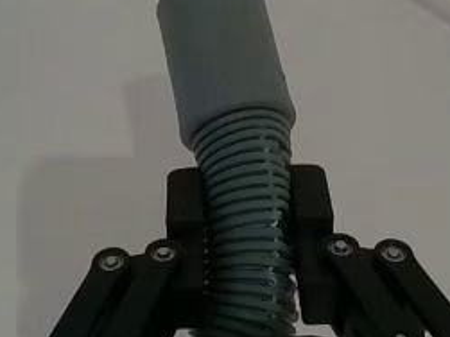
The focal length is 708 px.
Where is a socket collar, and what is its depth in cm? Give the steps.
Location: (223, 54)
Opposite edges: (168, 64), (275, 42)
Apparent span = sqrt((275 - 168)**2 + (64 - 42)**2) = 109 px
Actual span ~ 2.7 cm
Distance from the camera = focal length * actual span / apparent span = 708 * 2.7 / 109 = 17.5 cm
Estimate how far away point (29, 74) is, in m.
0.28
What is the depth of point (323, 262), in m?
0.15
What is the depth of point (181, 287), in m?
0.15
